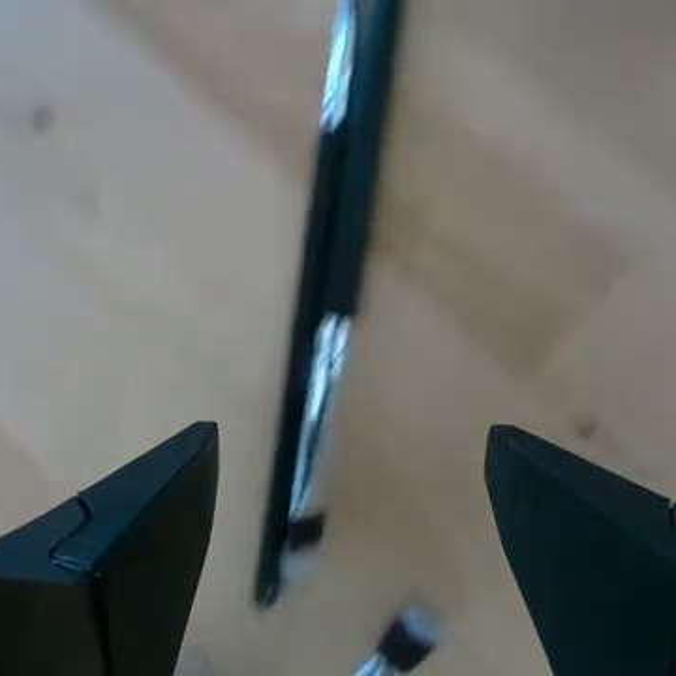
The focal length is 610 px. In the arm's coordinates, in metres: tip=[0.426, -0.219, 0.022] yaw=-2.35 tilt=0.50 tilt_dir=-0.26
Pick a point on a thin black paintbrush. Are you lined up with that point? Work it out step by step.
Thin black paintbrush: at (361, 34)
Going straight down, the gripper lands at: (369, 440)
Offset right in the image ≈ 0.001 m
Offset up in the image ≈ 0.088 m
Image right, in the arm's axes = (cos(yaw), sin(yaw)) = (cos(-2.35), sin(-2.35)) = (-0.703, -0.711)
Image up, in the arm's axes = (-sin(yaw), cos(yaw)) = (0.711, -0.703)
Move = offset right · image right + offset up · image up = 0.001 · (-0.703, -0.711) + 0.088 · (0.711, -0.703) = (0.062, -0.063) m
Target = tip + move = (0.426, -0.219) + (0.062, -0.063) = (0.488, -0.282) m
Length of the move = √(0.062² + (-0.063)²) = 0.088 m
Lined up (within 0.02 m)? 0.088 ≥ 0.02, so no
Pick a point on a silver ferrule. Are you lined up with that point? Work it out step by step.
Silver ferrule: at (329, 357)
Going straight down, the gripper lands at: (369, 440)
Offset right in the image ≈ -0.008 m
Offset up in the image ≈ 0.018 m
Image right, in the arm's axes = (cos(yaw), sin(yaw)) = (cos(-2.35), sin(-2.35)) = (-0.703, -0.711)
Image up, in the arm's axes = (-sin(yaw), cos(yaw)) = (0.711, -0.703)
Move = offset right · image right + offset up · image up = -0.008 · (-0.703, -0.711) + 0.018 · (0.711, -0.703) = (0.018, -0.007) m
Target = tip + move = (0.426, -0.219) + (0.018, -0.007) = (0.444, -0.226) m
Length of the move = √(0.018² + (-0.007)²) = 0.019 m
Lined up (within 0.02 m)? 0.019 < 0.02, so yes
